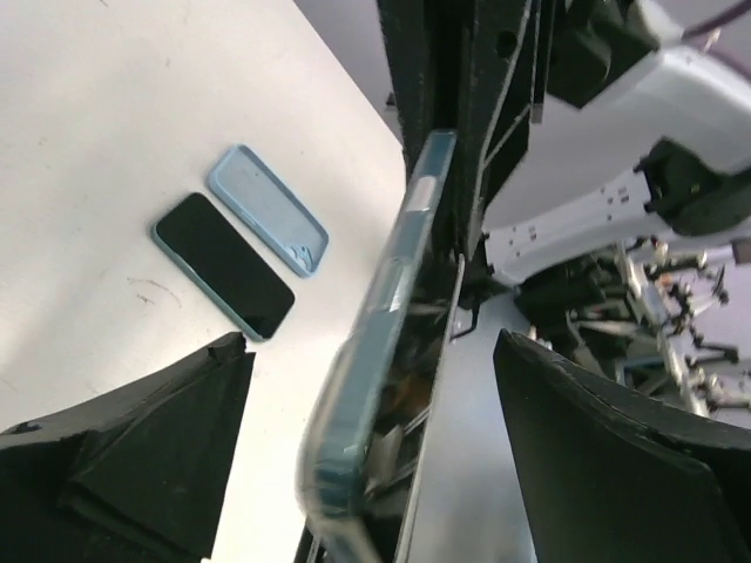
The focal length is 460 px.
Is the light blue phone case at [166, 249] left or right of the robot hand?
Options: right | left
left

I want to know how far the light blue phone case at [166, 249] is from the camera.
Options: 8.9 cm | 39.8 cm | 84.0 cm | 18.8 cm
39.8 cm

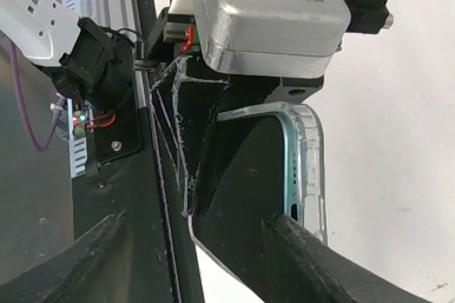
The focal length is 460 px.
Is the phone at [263, 173] left or right of the robot hand?
Options: right | left
right

I want to know how far the phone at [263, 173] is from the camera.
Options: 8.7 cm | 18.0 cm | 4.2 cm
18.0 cm

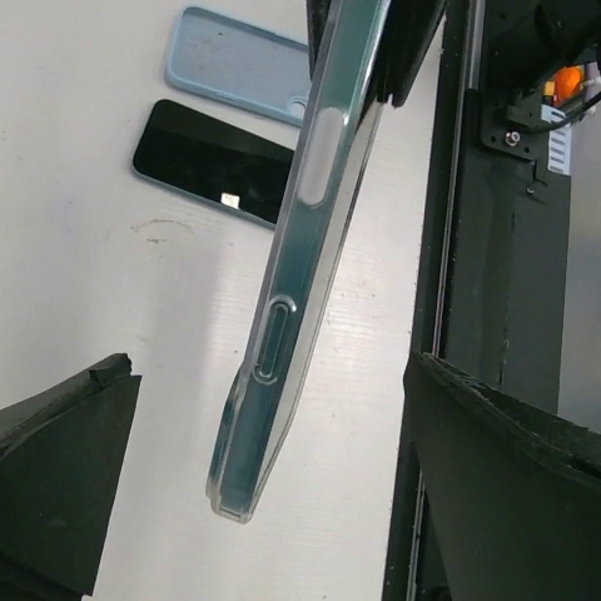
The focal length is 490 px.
Is the light blue case at [231, 61] left or right of the robot hand?
Options: right | left
left

I want to know how far the light blue case at [231, 61] is from the camera.
Options: 67.8 cm | 25.8 cm | 41.8 cm | 15.9 cm
41.8 cm

